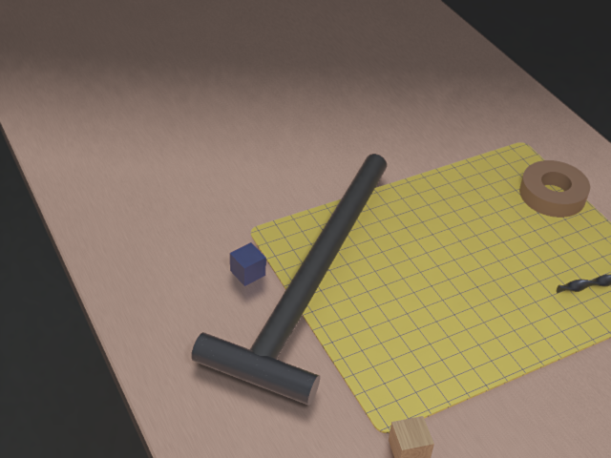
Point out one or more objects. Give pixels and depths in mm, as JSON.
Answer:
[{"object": "cube", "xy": [410, 438], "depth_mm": 708}]

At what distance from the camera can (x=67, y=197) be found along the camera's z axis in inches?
36.76

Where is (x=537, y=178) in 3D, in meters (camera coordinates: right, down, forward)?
(0.246, -0.053, 0.949)

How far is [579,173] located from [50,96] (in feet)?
2.008

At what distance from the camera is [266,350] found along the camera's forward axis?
76.8cm

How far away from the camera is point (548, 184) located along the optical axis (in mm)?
971

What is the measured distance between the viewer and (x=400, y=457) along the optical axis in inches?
27.86

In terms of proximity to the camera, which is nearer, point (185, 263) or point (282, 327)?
point (282, 327)

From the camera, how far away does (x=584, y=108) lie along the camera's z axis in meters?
2.336

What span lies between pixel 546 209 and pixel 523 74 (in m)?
0.262

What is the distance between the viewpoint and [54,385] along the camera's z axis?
5.422 feet

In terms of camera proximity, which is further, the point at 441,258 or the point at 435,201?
the point at 435,201

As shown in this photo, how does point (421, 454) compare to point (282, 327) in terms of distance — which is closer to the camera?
point (421, 454)

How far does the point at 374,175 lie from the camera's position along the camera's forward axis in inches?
37.10

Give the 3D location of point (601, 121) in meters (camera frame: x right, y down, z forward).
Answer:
(0.762, -0.276, 2.297)

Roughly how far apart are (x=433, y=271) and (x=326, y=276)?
105 mm

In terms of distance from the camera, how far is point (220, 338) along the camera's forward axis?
781mm

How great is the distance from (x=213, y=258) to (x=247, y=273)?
52 millimetres
